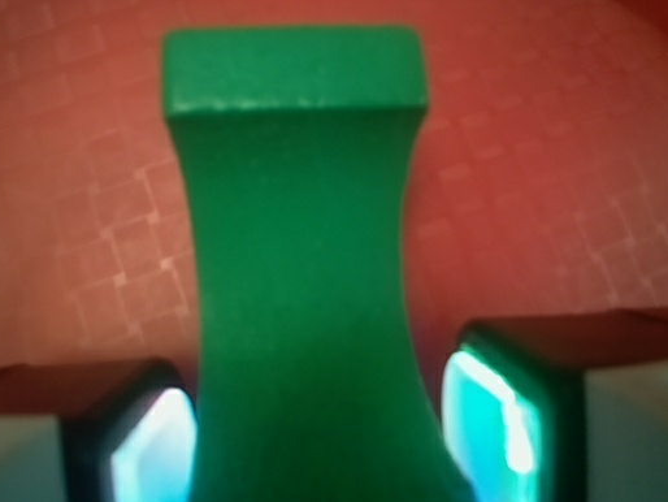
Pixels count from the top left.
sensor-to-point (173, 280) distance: 7 cm
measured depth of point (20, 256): 7 cm
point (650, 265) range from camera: 8 cm
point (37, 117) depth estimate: 7 cm
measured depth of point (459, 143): 8 cm
